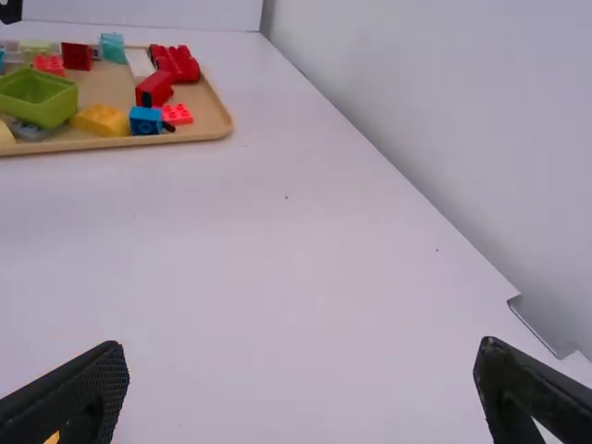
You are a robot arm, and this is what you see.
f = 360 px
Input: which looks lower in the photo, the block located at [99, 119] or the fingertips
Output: In the photo, the fingertips appear lower than the block located at [99, 119].
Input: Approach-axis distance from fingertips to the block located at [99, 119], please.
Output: Estimated 34.3 centimeters.
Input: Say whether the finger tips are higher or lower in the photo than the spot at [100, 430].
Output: In the photo, the finger tips appear higher than the spot at [100, 430].
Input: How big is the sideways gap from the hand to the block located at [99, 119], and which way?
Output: Probably 22.3 centimeters to the left.
